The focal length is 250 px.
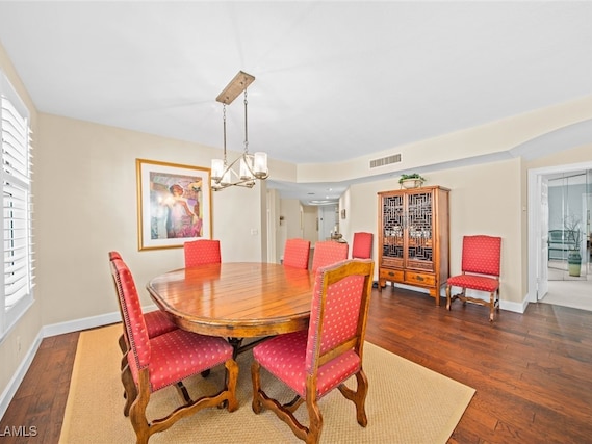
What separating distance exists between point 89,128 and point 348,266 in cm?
353

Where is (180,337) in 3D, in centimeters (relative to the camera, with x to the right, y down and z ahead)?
(-77, 77, 171)

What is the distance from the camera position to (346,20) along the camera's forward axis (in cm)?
158

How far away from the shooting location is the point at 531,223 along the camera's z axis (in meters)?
3.57

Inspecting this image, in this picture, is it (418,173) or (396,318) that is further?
(418,173)

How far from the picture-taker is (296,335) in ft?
5.56

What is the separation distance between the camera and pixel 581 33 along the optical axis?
1682mm

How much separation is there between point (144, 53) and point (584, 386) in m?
4.13

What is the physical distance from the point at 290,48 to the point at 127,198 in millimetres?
2792

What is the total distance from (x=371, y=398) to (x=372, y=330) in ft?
3.92

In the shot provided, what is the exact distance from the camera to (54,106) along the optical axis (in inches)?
106

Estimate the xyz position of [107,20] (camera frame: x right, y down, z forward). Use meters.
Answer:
(-1.16, -1.25, 1.58)

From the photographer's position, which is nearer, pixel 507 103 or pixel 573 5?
pixel 573 5

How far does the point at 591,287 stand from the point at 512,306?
2632 millimetres

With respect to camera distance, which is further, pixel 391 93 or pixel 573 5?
pixel 391 93

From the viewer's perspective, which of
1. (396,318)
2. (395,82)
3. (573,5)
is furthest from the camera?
(396,318)

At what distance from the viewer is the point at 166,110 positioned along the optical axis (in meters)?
2.82

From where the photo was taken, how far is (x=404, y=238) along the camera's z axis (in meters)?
4.16

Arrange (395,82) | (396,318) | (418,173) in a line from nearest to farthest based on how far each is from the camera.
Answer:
(395,82) < (396,318) < (418,173)

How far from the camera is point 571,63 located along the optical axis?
78.1 inches

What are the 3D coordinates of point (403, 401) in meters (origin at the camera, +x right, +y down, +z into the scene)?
(0.75, 1.26, 1.77)

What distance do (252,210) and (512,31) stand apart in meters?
3.77

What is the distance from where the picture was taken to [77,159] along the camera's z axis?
300 centimetres
